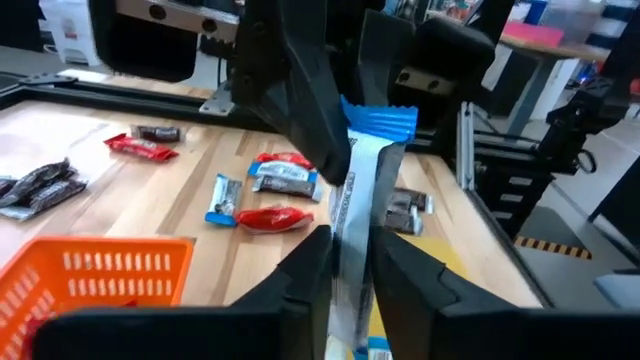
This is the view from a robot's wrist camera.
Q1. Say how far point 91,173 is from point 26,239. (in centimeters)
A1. 12 cm

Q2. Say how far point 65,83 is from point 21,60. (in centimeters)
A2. 381 cm

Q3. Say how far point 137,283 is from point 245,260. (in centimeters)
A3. 10 cm

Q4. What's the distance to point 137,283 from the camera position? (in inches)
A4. 10 in

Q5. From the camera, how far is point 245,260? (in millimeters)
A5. 322 mm

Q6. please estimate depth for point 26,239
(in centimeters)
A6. 30 cm

